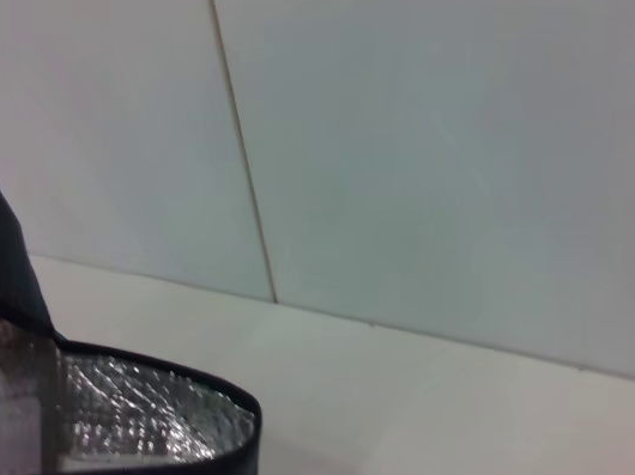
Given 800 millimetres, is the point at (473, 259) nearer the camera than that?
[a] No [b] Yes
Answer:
b
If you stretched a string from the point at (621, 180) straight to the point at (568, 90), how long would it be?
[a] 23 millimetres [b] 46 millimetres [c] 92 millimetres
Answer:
b
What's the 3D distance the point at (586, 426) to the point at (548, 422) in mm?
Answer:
17 millimetres
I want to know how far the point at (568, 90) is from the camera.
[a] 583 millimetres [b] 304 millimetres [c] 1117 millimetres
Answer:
b
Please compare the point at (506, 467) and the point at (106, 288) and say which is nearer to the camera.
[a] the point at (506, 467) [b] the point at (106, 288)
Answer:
a
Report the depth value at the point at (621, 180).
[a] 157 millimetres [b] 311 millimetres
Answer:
b
